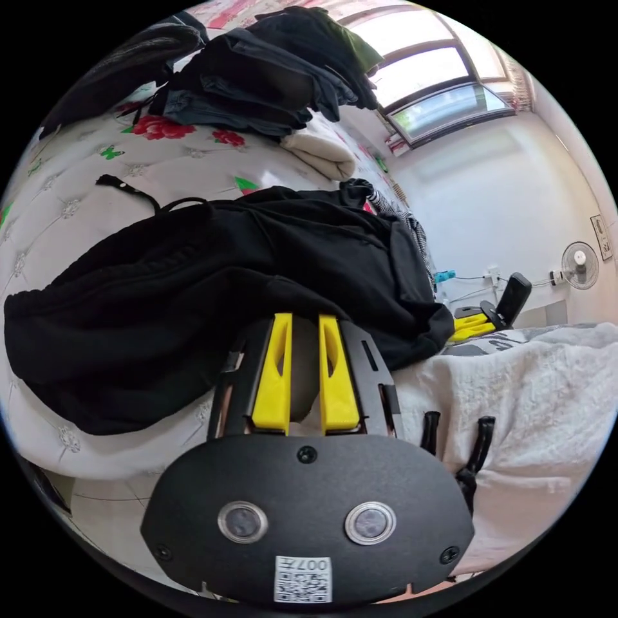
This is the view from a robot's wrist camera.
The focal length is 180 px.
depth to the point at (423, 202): 1.6 m
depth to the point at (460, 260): 1.5 m
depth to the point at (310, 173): 0.5 m
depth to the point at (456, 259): 1.5 m
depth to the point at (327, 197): 0.4 m
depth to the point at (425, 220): 1.7 m
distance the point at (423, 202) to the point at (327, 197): 2.0 m
